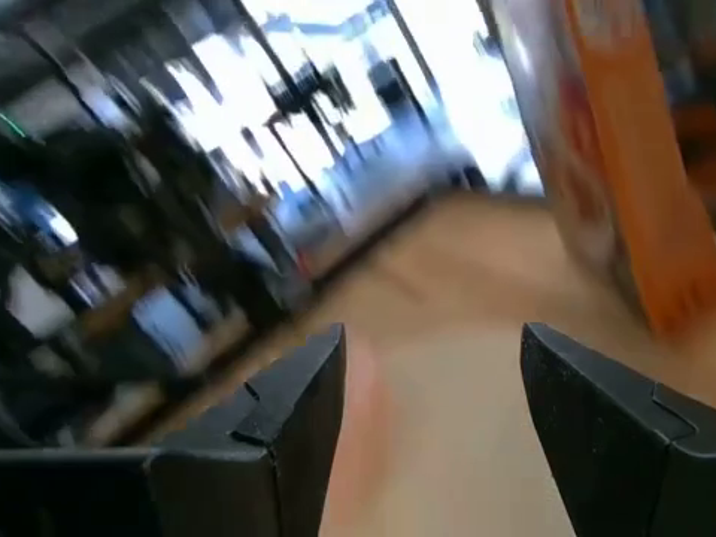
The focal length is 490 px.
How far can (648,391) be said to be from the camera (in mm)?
71

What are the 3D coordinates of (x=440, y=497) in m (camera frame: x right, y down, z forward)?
(0.058, 0.161, 0.340)

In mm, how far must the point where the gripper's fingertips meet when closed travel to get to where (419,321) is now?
427

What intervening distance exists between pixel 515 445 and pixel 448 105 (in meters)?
3.293

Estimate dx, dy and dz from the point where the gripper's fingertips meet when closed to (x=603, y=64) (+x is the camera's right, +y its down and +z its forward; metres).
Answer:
(0.118, -0.132, 0.155)

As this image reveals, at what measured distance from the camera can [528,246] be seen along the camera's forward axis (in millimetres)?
545

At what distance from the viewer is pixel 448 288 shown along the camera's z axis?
558 mm

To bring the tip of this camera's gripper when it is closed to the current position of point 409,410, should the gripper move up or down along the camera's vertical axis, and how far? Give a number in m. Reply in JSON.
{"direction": "down", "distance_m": 0.105}

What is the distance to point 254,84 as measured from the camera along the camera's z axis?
3.175 meters

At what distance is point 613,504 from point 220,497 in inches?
2.32

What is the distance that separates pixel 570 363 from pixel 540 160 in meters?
0.390

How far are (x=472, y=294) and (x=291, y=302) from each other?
31.3cm

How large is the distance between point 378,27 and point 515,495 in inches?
132.02

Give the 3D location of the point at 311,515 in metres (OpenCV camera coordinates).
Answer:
(-0.007, 0.039, 0.079)

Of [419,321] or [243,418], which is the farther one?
[419,321]

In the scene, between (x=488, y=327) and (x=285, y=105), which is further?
(x=285, y=105)

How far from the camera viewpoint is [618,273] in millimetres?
352

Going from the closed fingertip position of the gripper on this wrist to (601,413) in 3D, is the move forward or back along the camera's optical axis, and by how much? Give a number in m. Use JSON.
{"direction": "back", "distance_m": 0.035}

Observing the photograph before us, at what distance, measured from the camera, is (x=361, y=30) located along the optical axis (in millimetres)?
3189

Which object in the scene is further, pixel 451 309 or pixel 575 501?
pixel 451 309

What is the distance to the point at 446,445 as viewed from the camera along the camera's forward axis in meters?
0.374

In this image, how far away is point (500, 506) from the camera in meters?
0.312

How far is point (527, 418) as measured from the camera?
0.357 metres

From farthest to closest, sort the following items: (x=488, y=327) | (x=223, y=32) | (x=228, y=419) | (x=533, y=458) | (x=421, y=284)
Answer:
1. (x=223, y=32)
2. (x=421, y=284)
3. (x=488, y=327)
4. (x=533, y=458)
5. (x=228, y=419)

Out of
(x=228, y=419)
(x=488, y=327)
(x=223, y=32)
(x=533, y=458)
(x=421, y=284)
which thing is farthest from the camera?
(x=223, y=32)

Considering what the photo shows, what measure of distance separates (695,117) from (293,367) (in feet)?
5.017

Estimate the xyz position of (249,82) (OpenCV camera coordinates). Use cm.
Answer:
(-68.1, -117.8, 317.1)
